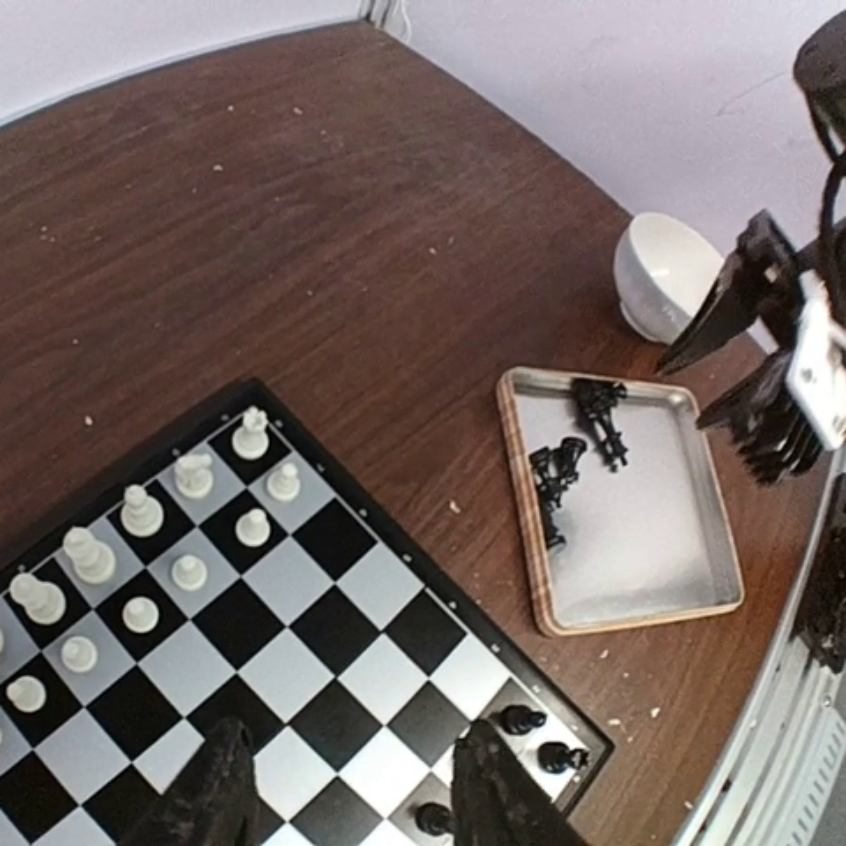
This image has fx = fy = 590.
In the photo, the board at (326,635) is found to the left of the gripper.
In the photo, the black pawn at (519,718) is found to the right of the gripper.
In the photo, the tray at (647,556) is found to the right of the gripper.
Depth-wise, along the approach, the board at (326,635) lies in front of the fingers by 14 cm.
The approach depth from the fingertips to the black pawn at (519,718) is about 12 cm.
In the gripper's forward direction, the gap from the tips to the tray at (647,556) measures 22 cm.
